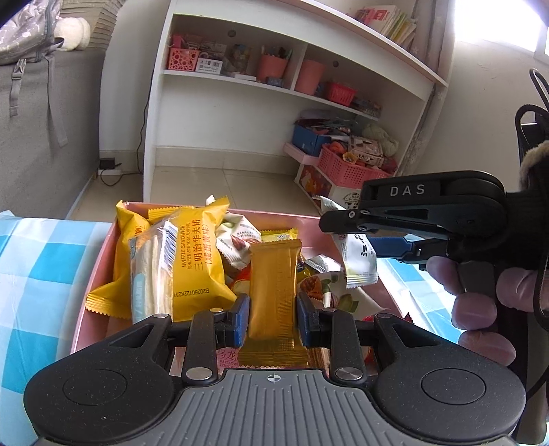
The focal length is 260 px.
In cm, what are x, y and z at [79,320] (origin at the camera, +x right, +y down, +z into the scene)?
(-12.7, 5.3, 12.5)

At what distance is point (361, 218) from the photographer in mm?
162

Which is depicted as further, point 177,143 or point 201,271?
point 177,143

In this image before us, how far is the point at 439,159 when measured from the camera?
0.88 metres

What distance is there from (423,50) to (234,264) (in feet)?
3.96

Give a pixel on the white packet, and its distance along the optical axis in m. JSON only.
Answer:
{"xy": [359, 264], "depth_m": 0.198}

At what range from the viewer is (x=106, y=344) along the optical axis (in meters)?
0.07

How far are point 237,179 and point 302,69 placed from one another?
0.57m

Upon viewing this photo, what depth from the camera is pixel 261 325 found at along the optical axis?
126 mm

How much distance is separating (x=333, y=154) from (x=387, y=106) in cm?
40.4

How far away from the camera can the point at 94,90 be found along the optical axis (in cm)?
61.9

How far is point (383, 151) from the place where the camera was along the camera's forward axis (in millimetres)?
988

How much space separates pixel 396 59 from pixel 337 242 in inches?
34.30

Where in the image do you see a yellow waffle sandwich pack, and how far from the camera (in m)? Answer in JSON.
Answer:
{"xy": [192, 261], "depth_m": 0.169}

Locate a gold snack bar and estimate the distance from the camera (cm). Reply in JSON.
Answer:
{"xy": [275, 292], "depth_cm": 13.2}

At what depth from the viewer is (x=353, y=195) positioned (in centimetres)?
106.4

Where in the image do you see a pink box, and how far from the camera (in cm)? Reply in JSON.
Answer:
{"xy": [98, 271], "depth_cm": 16.2}

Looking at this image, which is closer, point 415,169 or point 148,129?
point 148,129

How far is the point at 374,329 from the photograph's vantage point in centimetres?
8.9

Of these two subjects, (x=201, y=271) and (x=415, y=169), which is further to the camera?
(x=415, y=169)

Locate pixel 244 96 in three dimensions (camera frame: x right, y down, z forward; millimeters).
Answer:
(-135, -624, 1010)
